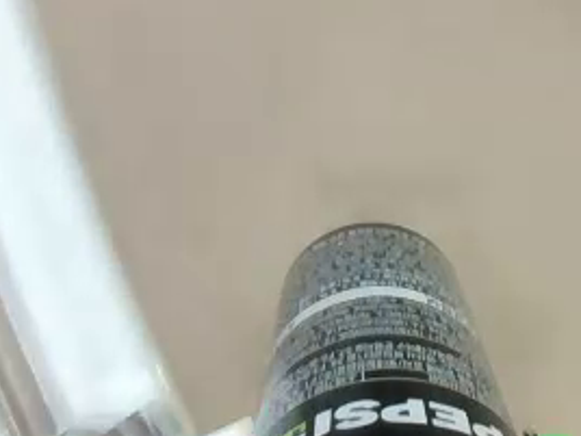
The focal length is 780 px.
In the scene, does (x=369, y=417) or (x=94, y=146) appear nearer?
(x=369, y=417)

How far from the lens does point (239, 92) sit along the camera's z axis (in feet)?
1.524

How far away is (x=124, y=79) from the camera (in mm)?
472

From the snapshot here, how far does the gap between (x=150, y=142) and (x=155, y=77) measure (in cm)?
4.0

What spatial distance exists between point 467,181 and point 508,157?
0.094ft

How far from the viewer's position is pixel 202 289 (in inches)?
18.17

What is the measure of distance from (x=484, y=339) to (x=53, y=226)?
0.881 ft

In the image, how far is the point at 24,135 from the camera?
1.550 ft

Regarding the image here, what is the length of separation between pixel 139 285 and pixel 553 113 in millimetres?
268

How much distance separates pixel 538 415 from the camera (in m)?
0.439

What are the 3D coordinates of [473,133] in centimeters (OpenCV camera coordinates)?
(10.7, -5.1, 45.1)

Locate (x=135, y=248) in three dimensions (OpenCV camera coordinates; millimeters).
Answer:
(-94, 18, 466)

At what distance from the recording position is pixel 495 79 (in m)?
0.451

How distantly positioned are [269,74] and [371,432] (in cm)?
36.7

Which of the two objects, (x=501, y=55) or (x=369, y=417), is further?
(x=501, y=55)

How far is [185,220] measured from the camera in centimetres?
46.4

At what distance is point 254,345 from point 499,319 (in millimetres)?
145

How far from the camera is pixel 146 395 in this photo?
0.454 meters

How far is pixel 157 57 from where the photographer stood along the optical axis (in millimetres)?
470

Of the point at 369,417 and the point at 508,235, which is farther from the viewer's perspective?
the point at 508,235

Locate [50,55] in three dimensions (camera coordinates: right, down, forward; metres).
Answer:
(-0.153, -0.103, 0.477)
